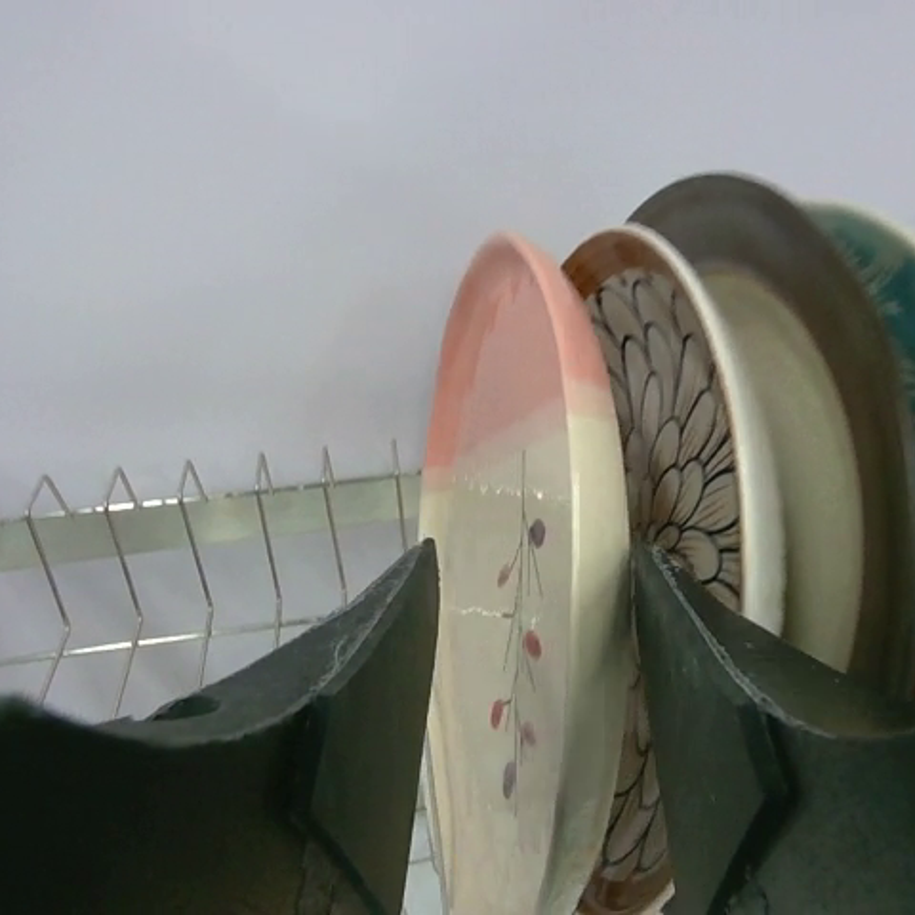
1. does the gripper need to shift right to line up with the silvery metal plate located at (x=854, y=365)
yes
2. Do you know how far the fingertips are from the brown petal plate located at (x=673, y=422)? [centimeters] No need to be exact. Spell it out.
ten centimetres
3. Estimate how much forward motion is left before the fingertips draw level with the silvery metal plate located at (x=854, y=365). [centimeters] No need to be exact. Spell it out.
four centimetres
